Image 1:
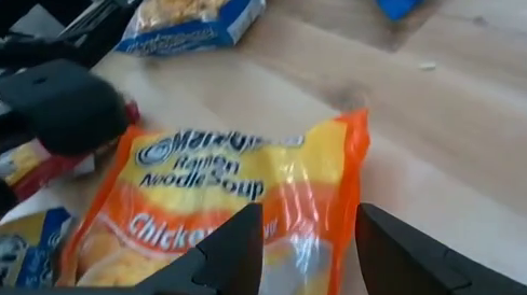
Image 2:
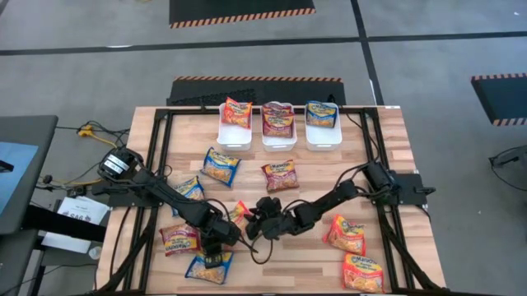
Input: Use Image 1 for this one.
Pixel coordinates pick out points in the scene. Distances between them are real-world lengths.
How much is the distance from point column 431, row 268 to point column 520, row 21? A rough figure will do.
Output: 6 inches
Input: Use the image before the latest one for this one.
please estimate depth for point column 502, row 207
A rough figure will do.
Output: 5 inches
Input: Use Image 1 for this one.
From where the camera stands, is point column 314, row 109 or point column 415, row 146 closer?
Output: Point column 415, row 146
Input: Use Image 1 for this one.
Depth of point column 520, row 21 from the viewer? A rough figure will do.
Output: 6 inches
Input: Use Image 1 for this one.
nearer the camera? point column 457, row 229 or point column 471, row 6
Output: Point column 457, row 229
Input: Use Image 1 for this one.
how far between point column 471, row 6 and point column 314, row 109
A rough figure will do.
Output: 4 inches
